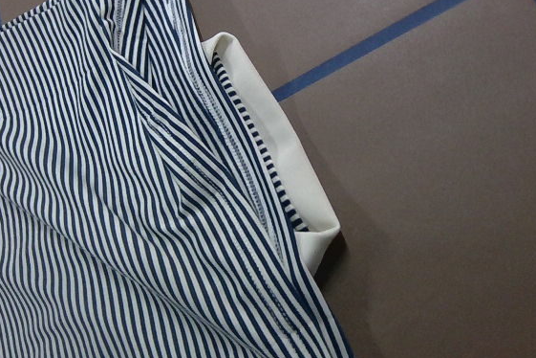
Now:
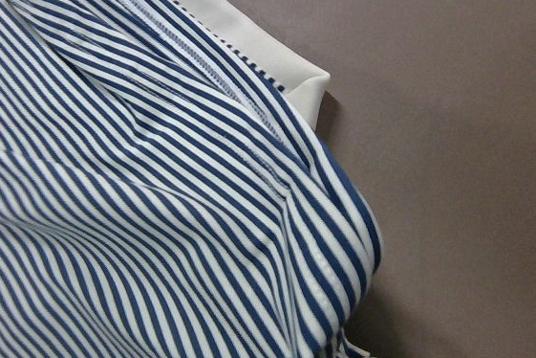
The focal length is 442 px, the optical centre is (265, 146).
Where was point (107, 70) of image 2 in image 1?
[170, 156]
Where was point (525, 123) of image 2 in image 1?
[506, 356]
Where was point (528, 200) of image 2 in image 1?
out of view
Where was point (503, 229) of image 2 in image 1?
out of view
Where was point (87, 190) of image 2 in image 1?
[128, 255]
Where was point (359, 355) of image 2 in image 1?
out of view
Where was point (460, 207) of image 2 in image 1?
out of view
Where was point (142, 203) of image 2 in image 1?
[160, 284]
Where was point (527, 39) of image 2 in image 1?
out of view
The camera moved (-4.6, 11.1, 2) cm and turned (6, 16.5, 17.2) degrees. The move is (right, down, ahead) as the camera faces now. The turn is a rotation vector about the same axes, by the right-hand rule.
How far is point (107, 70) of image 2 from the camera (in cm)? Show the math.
In image 1: (170, 156)
Lens distortion: small
Corrected for the turn = (170, 156) rotated by (-6, -16.5, -17.2) degrees = (40, 258)
Shift in y = 258 - 70 = 188 px
Pixels from centre = 258 - 146 = 112 px
Depth = (focal length * move down - pixels from centre * move ahead) / shift = (442 * 11.1 - 112 * 2) / 188 = (4906.2 - 224) / 188 = 4682.2 / 188 = 24.9 cm
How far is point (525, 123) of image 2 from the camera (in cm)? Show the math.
In image 1: (506, 356)
Lens distortion: small
Corrected for the turn = (506, 356) rotated by (-6, -16.5, -17.2) degrees = (420, 327)
Shift in y = 327 - 123 = 204 px
Pixels from centre = 327 - 146 = 181 px
Depth = (focal length * move down - pixels from centre * move ahead) / shift = (442 * 11.1 - 181 * 2) / 204 = (4906.2 - 362) / 204 = 4544.2 / 204 = 22.3 cm
